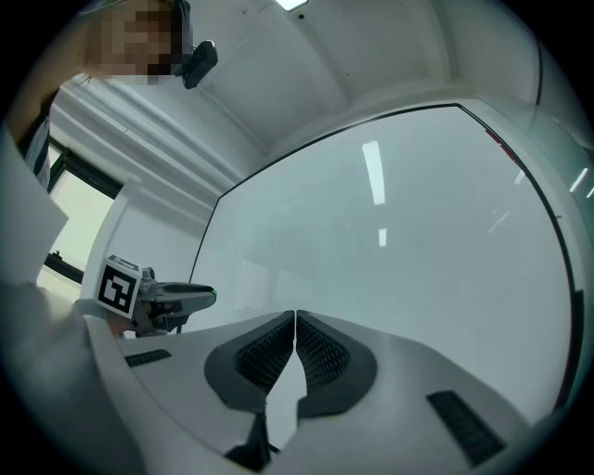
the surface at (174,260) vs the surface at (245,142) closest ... The surface at (174,260).
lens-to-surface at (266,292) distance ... 11.7 inches.
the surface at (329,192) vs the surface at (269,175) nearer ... The surface at (329,192).
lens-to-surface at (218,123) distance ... 51.8 inches.
